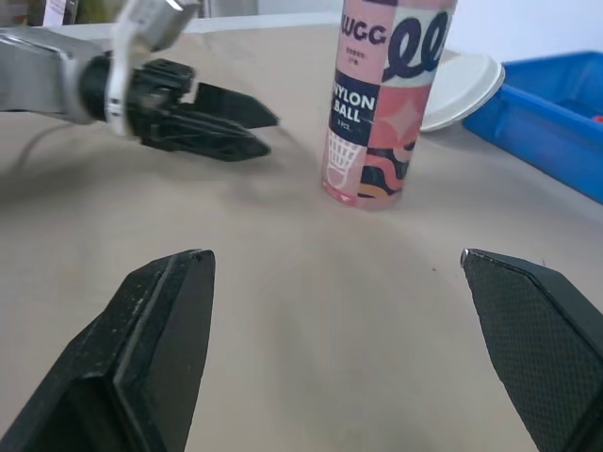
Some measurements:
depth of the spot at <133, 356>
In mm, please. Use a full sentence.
The distance between the lens and the spot at <133, 356> is 56mm.

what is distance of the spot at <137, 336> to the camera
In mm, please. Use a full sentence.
The spot at <137, 336> sits 59mm from the camera.

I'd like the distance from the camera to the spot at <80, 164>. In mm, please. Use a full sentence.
The range from the camera to the spot at <80, 164> is 302mm.

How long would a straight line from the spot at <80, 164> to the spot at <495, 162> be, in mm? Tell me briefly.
Straight-line distance, the spot at <80, 164> to the spot at <495, 162>: 379mm.

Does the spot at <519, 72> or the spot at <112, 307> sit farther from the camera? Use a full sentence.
Given the spot at <519, 72> and the spot at <112, 307>, the farther one from the lens is the spot at <519, 72>.

